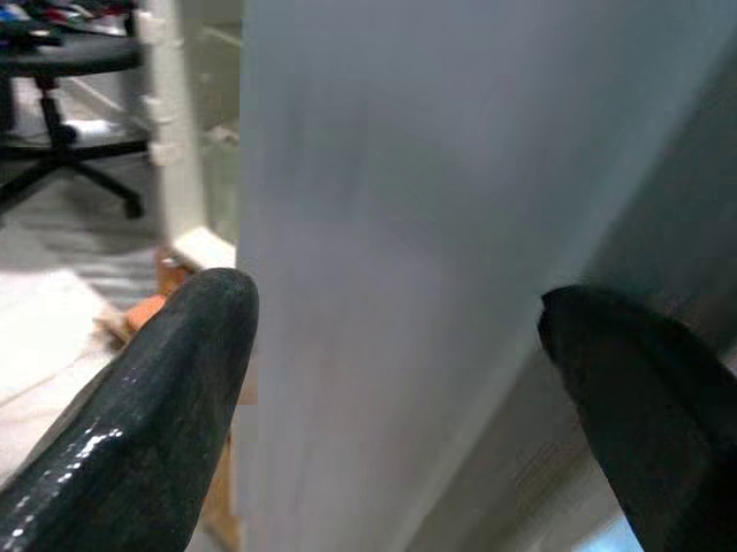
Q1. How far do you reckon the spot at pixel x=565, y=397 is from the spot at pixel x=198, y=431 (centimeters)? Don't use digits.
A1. eight centimetres

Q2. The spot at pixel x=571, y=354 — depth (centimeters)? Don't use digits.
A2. nine centimetres

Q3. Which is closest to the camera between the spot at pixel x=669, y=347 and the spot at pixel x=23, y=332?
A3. the spot at pixel x=669, y=347

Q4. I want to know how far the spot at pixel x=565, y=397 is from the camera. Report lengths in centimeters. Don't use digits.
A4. ten centimetres

